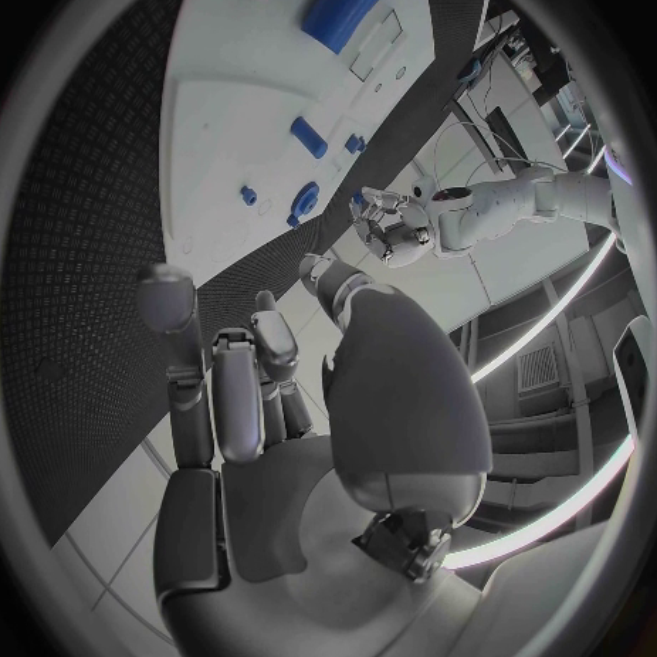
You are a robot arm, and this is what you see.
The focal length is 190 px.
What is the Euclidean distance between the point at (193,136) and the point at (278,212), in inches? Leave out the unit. 8.4
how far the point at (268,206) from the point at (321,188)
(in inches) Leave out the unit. 6.3
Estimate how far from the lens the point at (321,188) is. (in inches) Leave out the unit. 13.9
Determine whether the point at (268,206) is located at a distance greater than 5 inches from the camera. Yes.
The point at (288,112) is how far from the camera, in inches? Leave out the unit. 5.1
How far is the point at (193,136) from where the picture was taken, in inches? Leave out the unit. 3.2
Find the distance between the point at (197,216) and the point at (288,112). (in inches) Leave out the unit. 4.5
